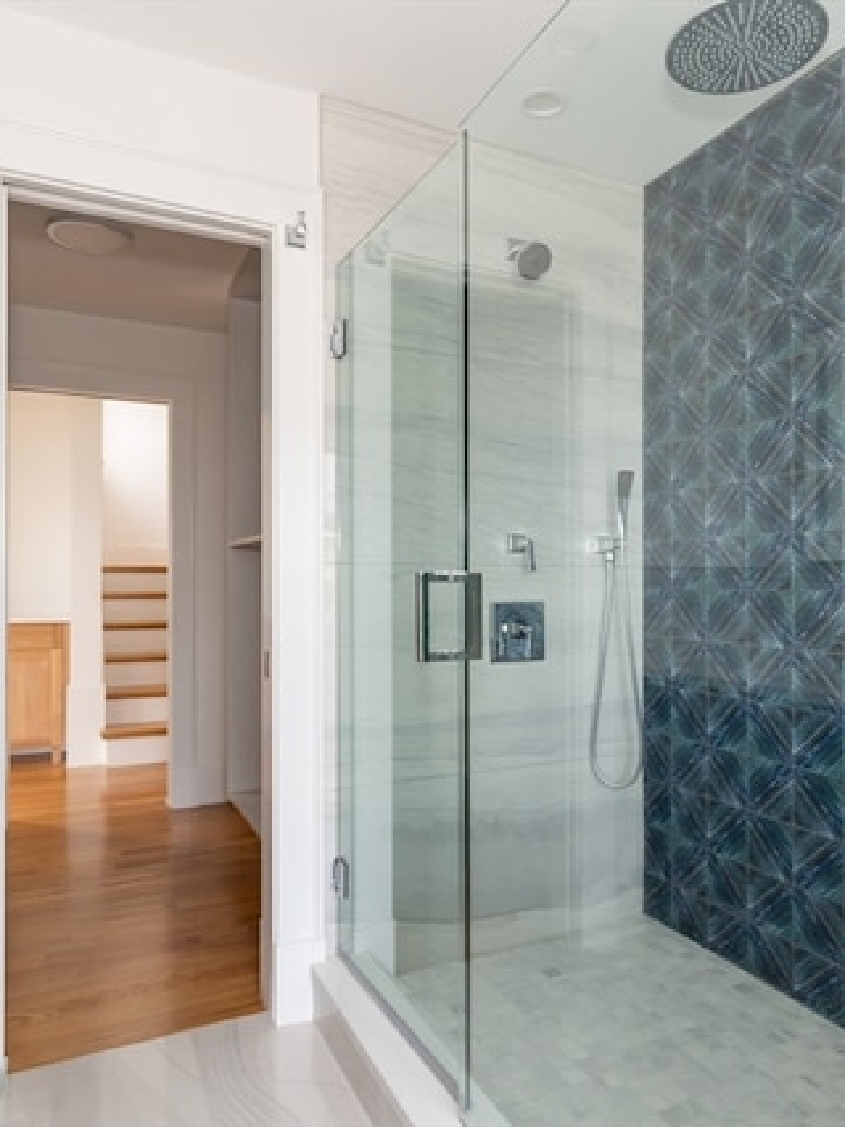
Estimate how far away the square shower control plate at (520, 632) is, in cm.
183.9
